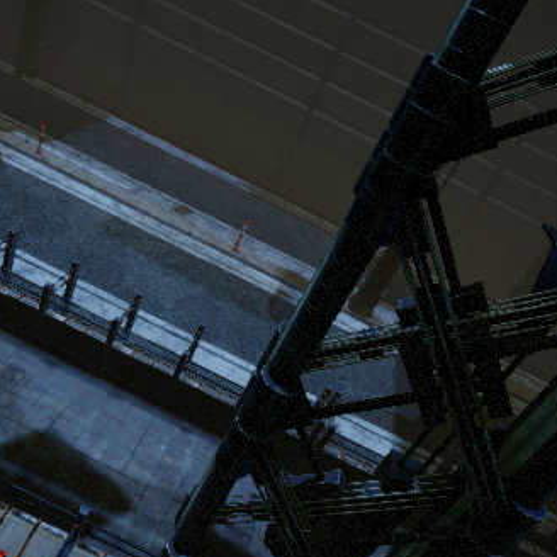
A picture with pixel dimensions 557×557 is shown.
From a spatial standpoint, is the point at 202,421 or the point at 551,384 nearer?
the point at 551,384

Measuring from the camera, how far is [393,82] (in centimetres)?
1591

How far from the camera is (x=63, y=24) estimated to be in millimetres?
17252

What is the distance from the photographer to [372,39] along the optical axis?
50.8ft

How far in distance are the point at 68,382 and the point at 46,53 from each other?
13.6 metres

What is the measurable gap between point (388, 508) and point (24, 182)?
10.9 meters

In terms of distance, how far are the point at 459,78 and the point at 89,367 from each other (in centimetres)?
754

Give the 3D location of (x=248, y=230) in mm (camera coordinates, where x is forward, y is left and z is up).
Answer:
(15537, 869, 1402)

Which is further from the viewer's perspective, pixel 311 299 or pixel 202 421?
pixel 202 421

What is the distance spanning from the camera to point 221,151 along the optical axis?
18152mm

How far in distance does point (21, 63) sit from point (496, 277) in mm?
17028

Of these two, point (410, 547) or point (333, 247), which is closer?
point (333, 247)

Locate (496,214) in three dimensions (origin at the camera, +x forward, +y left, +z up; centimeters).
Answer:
(1709, -681, 201)

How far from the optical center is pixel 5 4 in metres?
17.3

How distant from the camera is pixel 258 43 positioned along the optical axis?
16205 mm

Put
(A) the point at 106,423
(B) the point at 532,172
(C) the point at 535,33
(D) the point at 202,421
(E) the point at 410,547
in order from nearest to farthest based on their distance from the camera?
1. (E) the point at 410,547
2. (A) the point at 106,423
3. (D) the point at 202,421
4. (C) the point at 535,33
5. (B) the point at 532,172

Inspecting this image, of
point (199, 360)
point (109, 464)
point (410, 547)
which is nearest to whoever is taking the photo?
point (410, 547)

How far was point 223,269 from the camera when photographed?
13336mm

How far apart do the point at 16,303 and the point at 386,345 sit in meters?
6.21

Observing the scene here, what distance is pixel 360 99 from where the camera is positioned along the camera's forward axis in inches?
644

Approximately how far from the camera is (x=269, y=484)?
5711 mm

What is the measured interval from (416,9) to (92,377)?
13.0 metres

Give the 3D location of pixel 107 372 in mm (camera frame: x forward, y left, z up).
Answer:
(8988, 2839, -1553)
